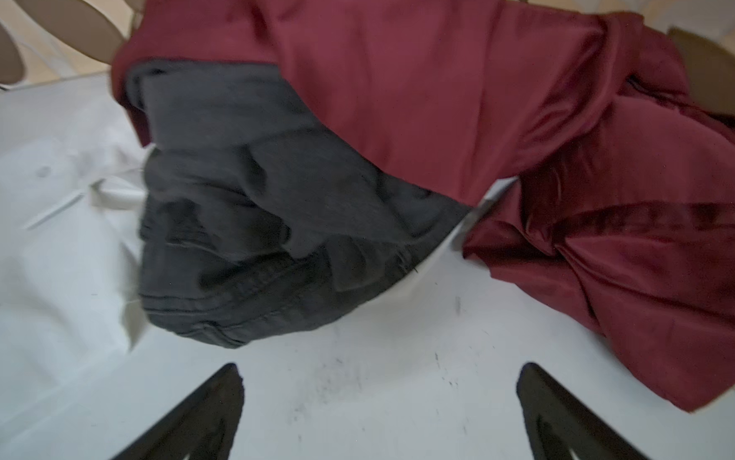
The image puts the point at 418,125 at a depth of 177mm.
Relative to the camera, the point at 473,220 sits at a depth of 255mm.
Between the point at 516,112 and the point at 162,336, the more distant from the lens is the point at 162,336.
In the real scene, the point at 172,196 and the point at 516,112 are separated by 228mm, point to point.
